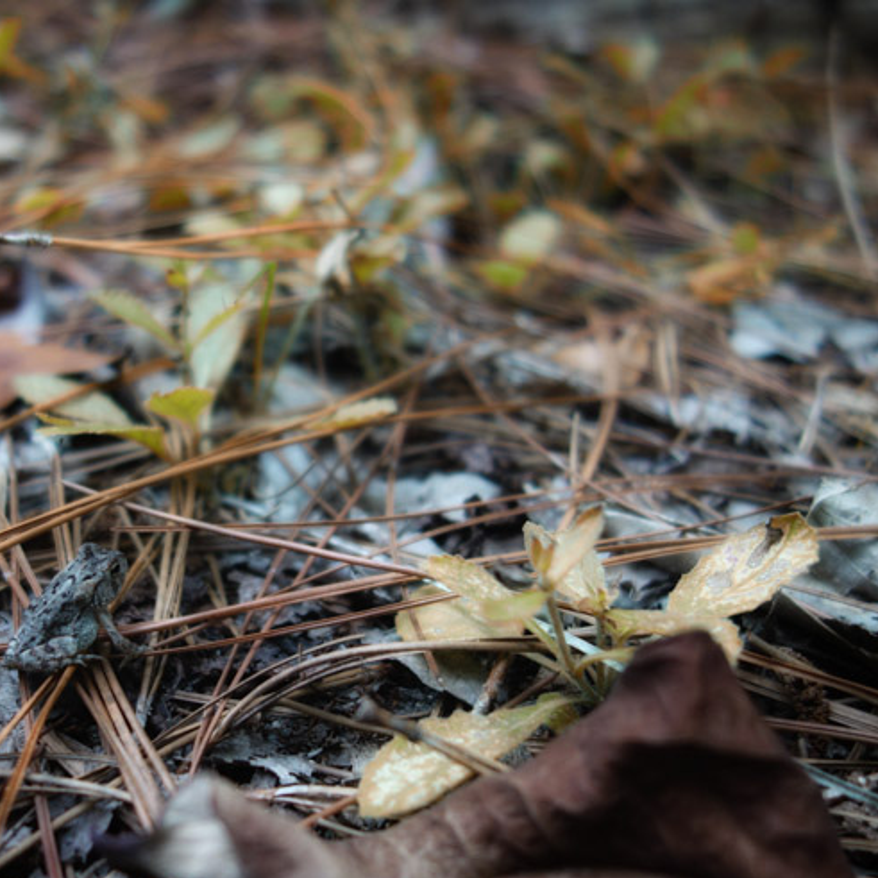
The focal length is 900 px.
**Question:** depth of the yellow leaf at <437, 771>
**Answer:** 12.0 cm or so.

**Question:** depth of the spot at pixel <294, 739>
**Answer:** 13.6 cm or so.

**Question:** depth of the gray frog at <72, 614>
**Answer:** 13.8 cm or so.

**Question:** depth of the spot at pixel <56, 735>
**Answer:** 13.5 cm or so.

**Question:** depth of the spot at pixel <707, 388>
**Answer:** 20.5 cm or so.

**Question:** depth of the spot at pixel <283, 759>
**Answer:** 13.4 cm or so.

